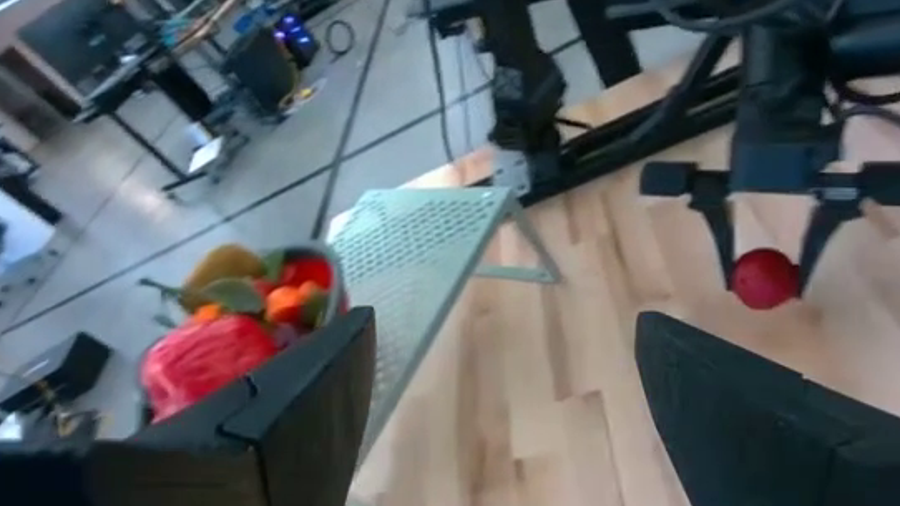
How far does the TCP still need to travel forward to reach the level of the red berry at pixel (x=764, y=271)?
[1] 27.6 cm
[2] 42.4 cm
1

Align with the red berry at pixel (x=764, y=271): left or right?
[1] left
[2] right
2

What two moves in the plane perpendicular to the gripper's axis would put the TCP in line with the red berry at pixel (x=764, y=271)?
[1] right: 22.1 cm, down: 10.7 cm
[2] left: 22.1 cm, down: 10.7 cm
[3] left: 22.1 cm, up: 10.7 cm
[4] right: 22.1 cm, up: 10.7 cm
1

